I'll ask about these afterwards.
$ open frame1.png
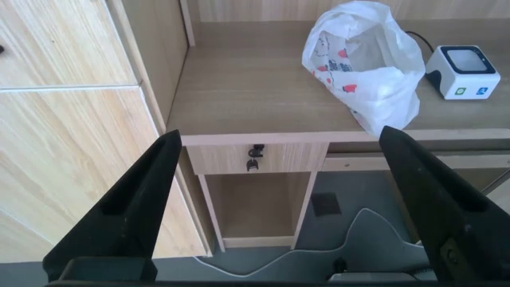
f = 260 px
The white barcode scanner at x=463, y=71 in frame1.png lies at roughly fifty-three centimetres from the camera.
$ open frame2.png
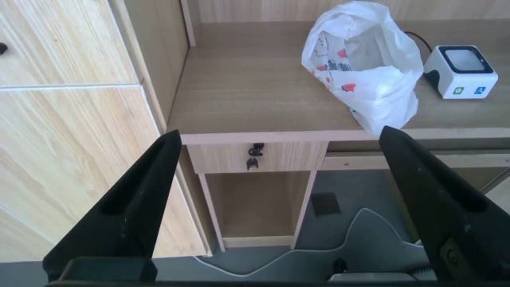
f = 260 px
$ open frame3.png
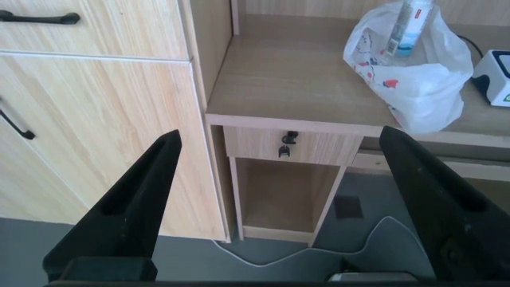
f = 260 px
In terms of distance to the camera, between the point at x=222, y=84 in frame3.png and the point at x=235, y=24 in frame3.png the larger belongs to the point at x=235, y=24 in frame3.png.
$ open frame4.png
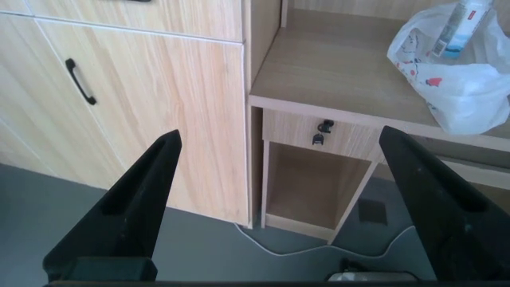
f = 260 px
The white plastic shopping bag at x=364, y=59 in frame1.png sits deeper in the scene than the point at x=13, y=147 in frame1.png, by fifteen centimetres.
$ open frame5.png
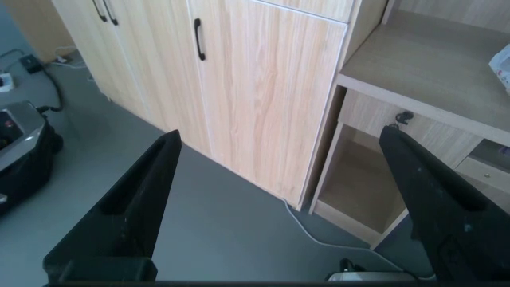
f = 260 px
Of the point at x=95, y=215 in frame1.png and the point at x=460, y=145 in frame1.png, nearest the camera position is the point at x=95, y=215 in frame1.png.
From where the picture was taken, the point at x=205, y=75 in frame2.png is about sixty centimetres away.
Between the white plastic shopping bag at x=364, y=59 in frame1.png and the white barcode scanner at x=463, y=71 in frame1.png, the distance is twenty centimetres.
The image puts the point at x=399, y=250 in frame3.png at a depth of one hundred two centimetres.
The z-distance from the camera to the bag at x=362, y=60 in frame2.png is sixty-four centimetres.
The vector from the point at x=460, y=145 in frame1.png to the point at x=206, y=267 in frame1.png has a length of eighty-eight centimetres.
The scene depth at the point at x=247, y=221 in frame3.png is ninety-seven centimetres.
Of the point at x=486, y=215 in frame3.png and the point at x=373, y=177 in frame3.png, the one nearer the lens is the point at x=486, y=215 in frame3.png.
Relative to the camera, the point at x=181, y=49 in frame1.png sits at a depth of sixty-one centimetres.
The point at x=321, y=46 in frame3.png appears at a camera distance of sixty-seven centimetres.
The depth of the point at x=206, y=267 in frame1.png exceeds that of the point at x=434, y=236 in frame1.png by eighty-nine centimetres.
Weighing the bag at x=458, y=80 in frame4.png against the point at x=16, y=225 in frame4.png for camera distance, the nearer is the bag at x=458, y=80 in frame4.png.
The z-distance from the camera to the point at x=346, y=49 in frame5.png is fifty-seven centimetres.
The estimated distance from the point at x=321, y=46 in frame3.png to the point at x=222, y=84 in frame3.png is twenty-nine centimetres.
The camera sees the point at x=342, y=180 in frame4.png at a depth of ninety-eight centimetres.
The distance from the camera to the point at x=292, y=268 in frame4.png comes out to ninety-eight centimetres.
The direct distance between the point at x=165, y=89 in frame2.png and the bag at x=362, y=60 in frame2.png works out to forty-seven centimetres.
